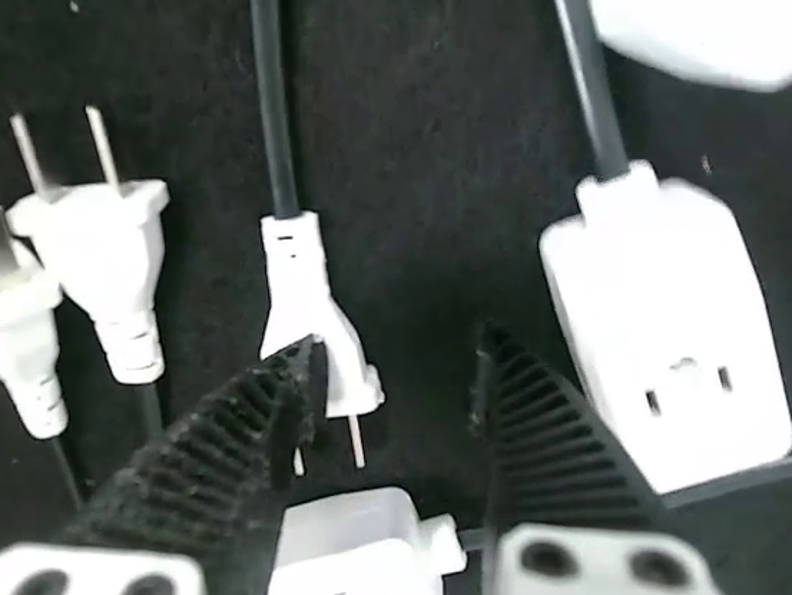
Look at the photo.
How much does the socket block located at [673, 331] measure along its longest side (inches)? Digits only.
2.1

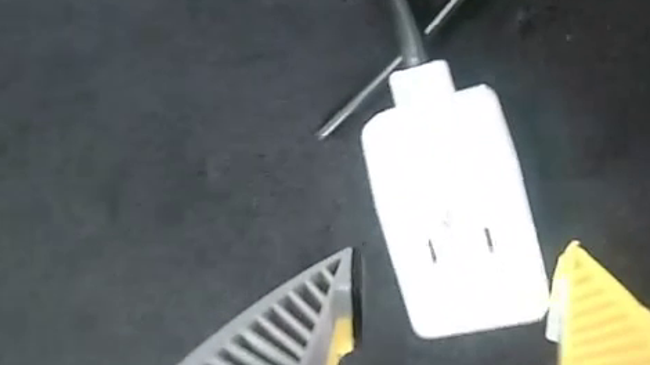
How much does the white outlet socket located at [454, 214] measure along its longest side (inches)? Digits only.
2.1

